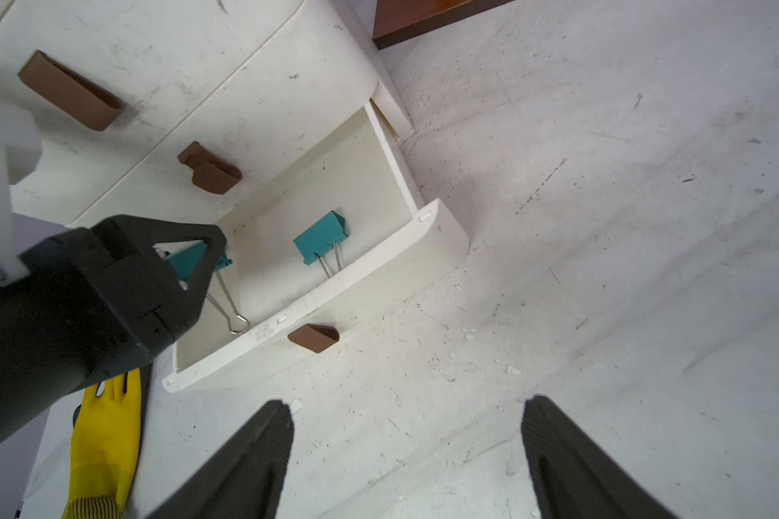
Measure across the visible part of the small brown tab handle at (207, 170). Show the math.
Real size ≈ 2.7 cm
Edges: (197, 186), (217, 156)
Size in the image = √((217 − 197)² + (186 − 156)²) = 36 px
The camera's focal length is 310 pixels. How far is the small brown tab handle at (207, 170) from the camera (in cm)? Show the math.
Distance from the camera = focal length × real size / size in the image = 310 × 2.7 / 36 = 23.2 cm
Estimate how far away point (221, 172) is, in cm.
23.5
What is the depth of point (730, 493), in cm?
15.5
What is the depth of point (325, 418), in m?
0.263
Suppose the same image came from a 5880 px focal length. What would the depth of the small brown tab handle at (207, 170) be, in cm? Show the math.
Distance from the camera = focal length × real size / size in the image = 5880 × 2.7 / 36 = 441.0 cm
